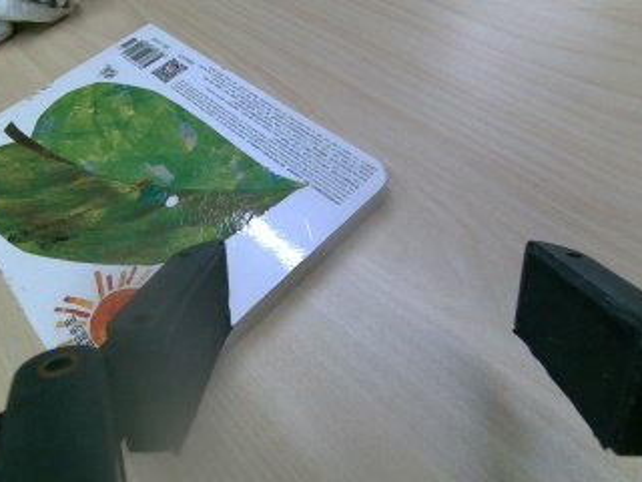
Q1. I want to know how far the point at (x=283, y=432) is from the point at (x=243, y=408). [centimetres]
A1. 1.5 cm

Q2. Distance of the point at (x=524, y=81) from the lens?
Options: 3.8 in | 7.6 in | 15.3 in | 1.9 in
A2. 7.6 in

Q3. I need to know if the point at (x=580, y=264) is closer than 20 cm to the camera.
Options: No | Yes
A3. Yes

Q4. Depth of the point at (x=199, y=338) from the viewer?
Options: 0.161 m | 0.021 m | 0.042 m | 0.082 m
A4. 0.082 m

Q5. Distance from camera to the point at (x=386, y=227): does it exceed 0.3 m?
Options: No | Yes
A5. No

